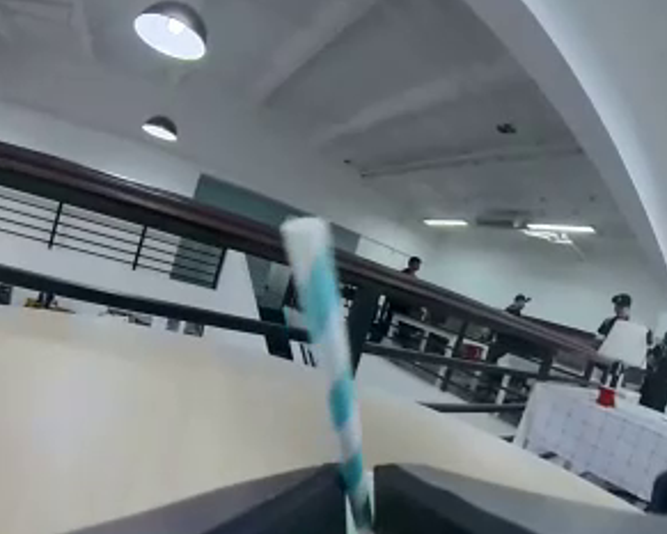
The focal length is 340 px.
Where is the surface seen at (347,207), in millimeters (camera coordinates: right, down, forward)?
(255, -1144, 6593)

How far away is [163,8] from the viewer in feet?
5.861

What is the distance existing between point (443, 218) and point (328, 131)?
2.587m

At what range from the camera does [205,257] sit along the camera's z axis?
20.947ft

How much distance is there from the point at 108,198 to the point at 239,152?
580.9 centimetres

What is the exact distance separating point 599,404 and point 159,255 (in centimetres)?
644.0

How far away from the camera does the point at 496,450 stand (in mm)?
416

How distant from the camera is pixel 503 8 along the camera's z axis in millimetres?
1117

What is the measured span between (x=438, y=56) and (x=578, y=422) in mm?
3678

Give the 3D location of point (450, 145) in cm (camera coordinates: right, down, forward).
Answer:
(176.1, -189.5, 503.8)

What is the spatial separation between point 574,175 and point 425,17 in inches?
117.23

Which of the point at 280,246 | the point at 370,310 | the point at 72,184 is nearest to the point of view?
the point at 72,184

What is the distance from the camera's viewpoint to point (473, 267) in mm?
6146

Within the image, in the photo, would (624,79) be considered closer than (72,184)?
No

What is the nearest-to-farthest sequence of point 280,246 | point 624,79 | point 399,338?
point 280,246 < point 624,79 < point 399,338

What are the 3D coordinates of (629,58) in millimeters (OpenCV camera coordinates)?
(2135, -1628, 1875)

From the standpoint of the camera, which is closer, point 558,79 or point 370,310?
point 370,310

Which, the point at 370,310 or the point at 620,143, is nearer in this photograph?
the point at 370,310

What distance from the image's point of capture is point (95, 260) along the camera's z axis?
5.406m

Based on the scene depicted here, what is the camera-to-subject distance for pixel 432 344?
498.2 centimetres

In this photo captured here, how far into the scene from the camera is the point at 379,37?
3.399 meters

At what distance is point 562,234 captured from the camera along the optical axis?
527.1 centimetres

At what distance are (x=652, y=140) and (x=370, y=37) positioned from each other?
9.689ft
